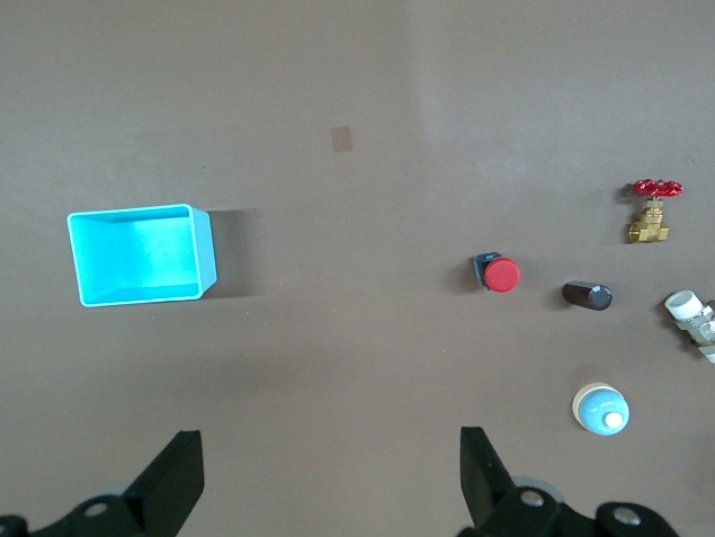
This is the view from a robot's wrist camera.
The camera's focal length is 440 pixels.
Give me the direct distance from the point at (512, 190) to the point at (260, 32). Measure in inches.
14.2in
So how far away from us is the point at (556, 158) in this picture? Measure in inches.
20.9in
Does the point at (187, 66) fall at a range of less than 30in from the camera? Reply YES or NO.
YES
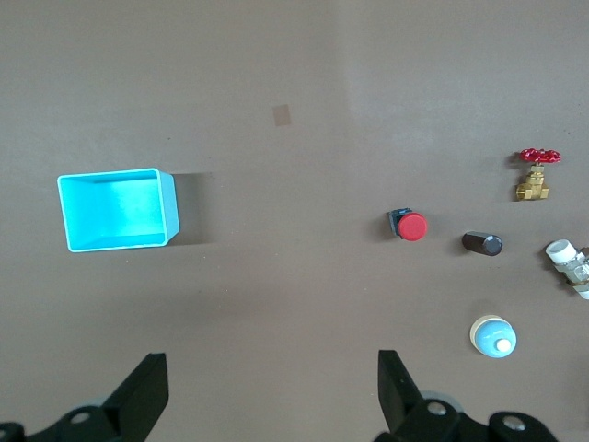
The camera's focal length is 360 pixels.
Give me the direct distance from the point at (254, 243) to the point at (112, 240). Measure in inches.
8.4in
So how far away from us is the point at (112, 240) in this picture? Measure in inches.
21.2in
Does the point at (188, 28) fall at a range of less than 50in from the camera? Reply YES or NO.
YES
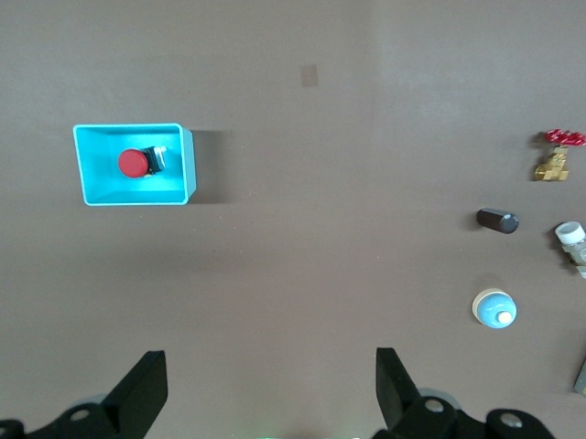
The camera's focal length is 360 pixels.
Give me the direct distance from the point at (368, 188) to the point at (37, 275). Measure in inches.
22.2in
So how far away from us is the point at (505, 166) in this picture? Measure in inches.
21.3in
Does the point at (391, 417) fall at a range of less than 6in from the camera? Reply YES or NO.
YES
